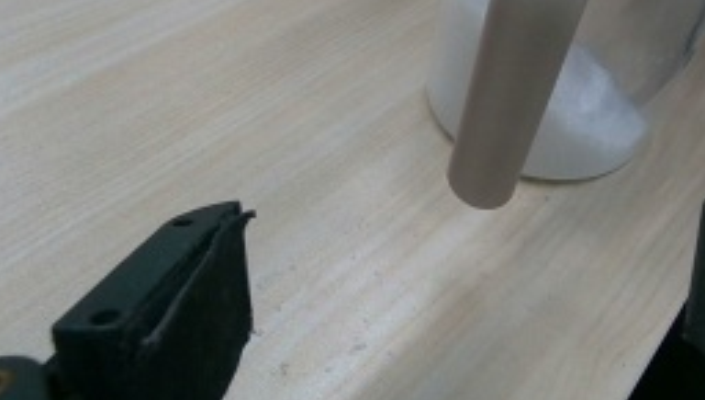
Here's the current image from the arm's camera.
which one is more distant the surface at (48, 12) or the surface at (367, 288)
Answer:
The surface at (48, 12)
Please give distance of the surface at (367, 288) from the surface at (436, 302). (in m)
Answer:
0.019 metres
How far is the surface at (436, 302) from me, looking through this camera, in m?
Answer:
0.159 metres
When you look at this photo, can you tell me which of the two, the surface at (298, 89) or the surface at (579, 169), is positioned farther away from the camera that took it?
Answer:
The surface at (298, 89)
What distance is the surface at (144, 177) from the camera at, in m?
Answer:
0.182 metres
